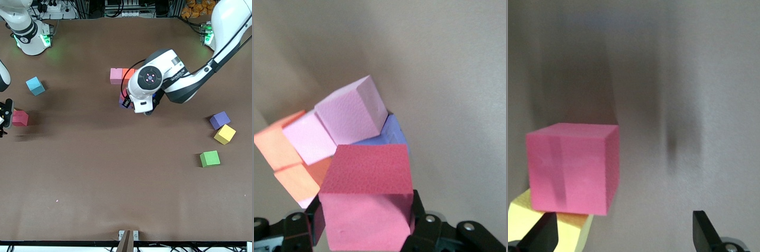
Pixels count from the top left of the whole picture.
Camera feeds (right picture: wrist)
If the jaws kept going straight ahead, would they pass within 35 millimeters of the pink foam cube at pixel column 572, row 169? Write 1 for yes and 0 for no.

0

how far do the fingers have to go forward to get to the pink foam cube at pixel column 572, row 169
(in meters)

approximately 0.006 meters

